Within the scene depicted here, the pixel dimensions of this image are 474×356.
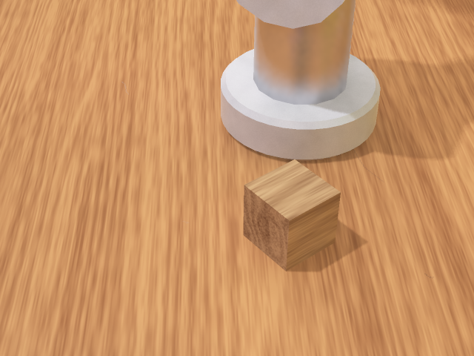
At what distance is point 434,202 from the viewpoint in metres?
0.557

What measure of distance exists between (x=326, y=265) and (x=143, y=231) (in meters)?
0.123

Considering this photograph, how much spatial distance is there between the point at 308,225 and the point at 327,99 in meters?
0.134

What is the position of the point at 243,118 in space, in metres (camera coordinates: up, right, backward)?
(0.044, 0.005, -0.587)

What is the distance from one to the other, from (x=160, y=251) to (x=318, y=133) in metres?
0.146

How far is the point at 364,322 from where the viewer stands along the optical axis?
471 mm

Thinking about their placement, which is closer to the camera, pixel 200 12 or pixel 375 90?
pixel 375 90

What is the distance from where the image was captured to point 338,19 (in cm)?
55.2

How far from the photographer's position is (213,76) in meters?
0.684

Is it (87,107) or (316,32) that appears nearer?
(316,32)

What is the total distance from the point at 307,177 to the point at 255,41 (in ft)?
0.439

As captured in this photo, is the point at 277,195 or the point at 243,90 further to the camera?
the point at 243,90

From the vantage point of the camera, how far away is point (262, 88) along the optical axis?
0.598 m

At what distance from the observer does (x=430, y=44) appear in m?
0.729

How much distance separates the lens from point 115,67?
0.694 m

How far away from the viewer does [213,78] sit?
2.235ft

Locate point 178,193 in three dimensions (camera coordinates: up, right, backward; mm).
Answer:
(-11, -41, -562)
